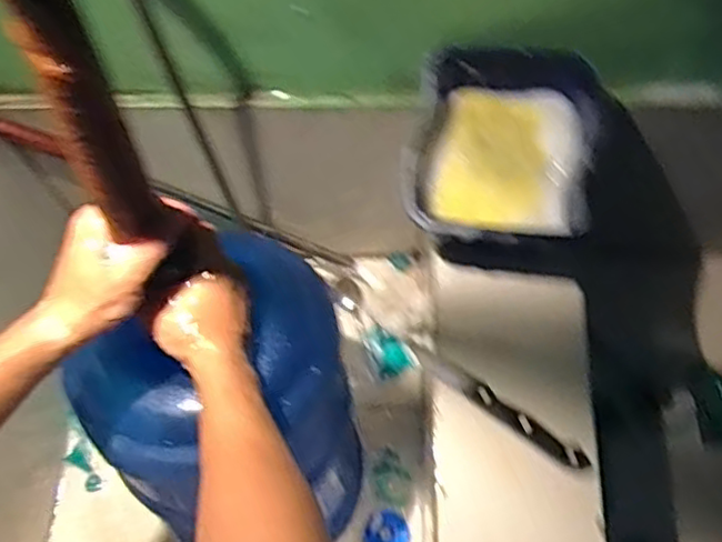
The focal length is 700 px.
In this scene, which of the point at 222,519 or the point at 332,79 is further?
the point at 332,79

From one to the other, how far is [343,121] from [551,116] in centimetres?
37.3

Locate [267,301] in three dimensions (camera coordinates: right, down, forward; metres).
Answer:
(-0.080, 0.026, 0.599)

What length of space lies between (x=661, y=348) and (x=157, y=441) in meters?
0.724

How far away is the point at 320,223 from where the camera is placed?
43.32 inches

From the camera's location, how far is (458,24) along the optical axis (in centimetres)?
71.4

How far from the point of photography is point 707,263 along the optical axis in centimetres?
101.4

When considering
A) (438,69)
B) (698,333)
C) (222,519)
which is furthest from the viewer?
(698,333)

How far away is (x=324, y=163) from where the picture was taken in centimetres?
102.8

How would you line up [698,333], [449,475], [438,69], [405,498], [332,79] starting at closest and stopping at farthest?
[449,475] < [438,69] < [332,79] < [405,498] < [698,333]

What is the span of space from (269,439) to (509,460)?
0.231 m

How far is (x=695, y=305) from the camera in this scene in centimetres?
100.9

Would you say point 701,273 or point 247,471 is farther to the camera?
point 701,273

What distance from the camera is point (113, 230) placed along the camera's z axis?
48.9cm

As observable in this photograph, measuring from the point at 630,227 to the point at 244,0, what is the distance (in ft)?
2.077

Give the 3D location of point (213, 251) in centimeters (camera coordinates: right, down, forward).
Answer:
(-11.4, -1.5, 54.3)

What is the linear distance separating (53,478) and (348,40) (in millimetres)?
698

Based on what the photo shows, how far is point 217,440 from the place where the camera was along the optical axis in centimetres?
46.9

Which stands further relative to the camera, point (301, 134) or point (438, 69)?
point (301, 134)

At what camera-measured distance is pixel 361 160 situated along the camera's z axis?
1.028 m

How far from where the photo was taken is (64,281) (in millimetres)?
485

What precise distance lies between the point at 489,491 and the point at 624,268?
53.8cm

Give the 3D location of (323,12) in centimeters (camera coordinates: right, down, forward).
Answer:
(-3.7, -25.4, 69.2)
